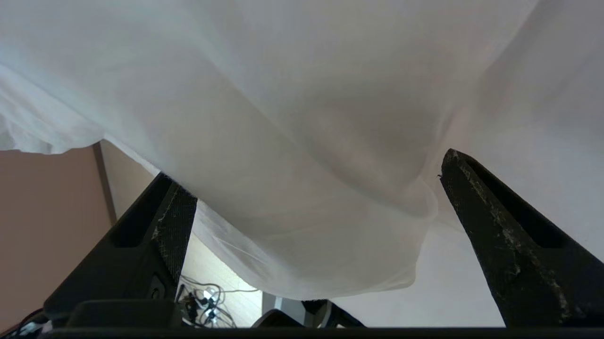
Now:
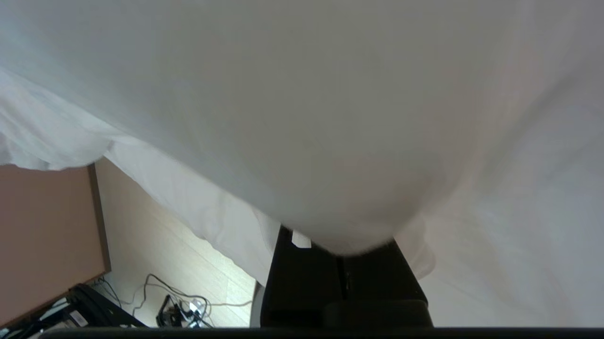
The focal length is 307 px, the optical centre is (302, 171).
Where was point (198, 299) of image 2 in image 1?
[211, 286]
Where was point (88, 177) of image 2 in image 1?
[99, 173]
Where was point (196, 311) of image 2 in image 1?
[210, 299]
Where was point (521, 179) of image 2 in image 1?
[517, 104]
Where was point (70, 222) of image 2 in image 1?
[83, 218]
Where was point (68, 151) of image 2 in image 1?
[67, 129]
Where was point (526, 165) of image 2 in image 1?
[522, 88]
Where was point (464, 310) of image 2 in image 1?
[464, 254]
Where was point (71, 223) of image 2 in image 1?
[85, 219]
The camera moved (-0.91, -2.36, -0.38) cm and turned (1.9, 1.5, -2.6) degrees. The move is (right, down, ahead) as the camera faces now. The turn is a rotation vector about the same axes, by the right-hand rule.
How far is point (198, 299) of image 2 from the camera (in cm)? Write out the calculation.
Same point in image 1: (211, 286)
Lens distortion: small
Corrected for the turn = (211, 286) rotated by (-1.9, -1.5, 2.6) degrees = (195, 294)
Shift in y = 294 - 299 = -5 px, too small to triangulate
Depth ≈ 165.4 cm
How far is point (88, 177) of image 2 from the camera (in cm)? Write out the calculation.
Same point in image 1: (99, 173)
Lens distortion: small
Corrected for the turn = (99, 173) rotated by (-1.9, -1.5, 2.6) degrees = (87, 174)
Shift in y = 174 - 177 = -3 px, too small to triangulate
Depth ≈ 193.0 cm
